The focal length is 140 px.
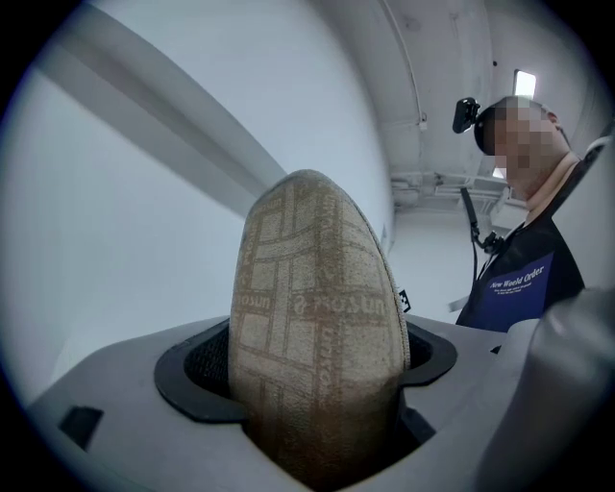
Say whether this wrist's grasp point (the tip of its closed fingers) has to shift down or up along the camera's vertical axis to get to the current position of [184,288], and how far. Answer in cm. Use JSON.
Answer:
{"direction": "down", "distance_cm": 9.7}

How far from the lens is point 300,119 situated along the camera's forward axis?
0.47 m

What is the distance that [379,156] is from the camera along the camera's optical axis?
4.877ft

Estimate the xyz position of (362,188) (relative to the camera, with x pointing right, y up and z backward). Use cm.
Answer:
(43.2, 47.1, -111.2)

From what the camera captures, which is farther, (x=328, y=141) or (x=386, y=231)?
(x=386, y=231)

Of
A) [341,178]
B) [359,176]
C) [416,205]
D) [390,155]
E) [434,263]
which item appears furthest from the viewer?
[416,205]

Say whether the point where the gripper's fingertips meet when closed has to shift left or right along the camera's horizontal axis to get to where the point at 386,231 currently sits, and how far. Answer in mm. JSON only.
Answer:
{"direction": "right", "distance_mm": 1273}

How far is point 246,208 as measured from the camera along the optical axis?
0.57 metres

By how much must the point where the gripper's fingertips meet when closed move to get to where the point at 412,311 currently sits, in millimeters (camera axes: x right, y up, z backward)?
(1760, -1089, -1964)

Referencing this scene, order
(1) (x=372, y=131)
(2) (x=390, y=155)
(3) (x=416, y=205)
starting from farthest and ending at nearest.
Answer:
(3) (x=416, y=205), (2) (x=390, y=155), (1) (x=372, y=131)

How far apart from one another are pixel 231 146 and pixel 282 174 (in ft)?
0.70

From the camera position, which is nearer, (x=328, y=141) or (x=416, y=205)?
(x=328, y=141)

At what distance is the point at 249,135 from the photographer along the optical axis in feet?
1.12

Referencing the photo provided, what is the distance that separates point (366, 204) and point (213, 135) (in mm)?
1198

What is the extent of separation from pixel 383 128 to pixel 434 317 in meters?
3.00

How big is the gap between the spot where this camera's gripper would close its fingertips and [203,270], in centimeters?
52.8

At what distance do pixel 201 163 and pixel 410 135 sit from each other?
7.676 feet

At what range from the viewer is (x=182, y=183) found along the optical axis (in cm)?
35.9

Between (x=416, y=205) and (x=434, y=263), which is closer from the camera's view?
(x=434, y=263)

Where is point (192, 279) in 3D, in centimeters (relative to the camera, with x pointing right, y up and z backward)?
(-41.7, -11.8, -42.5)

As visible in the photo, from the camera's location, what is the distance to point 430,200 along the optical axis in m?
2.29

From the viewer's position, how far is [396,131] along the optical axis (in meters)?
1.48

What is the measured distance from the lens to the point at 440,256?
2153 millimetres

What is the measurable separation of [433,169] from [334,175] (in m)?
2.48

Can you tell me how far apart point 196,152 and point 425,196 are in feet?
10.61

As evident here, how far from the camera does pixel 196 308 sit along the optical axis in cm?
43.7

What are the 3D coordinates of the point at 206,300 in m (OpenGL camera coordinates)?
(-0.399, -0.209, -0.467)
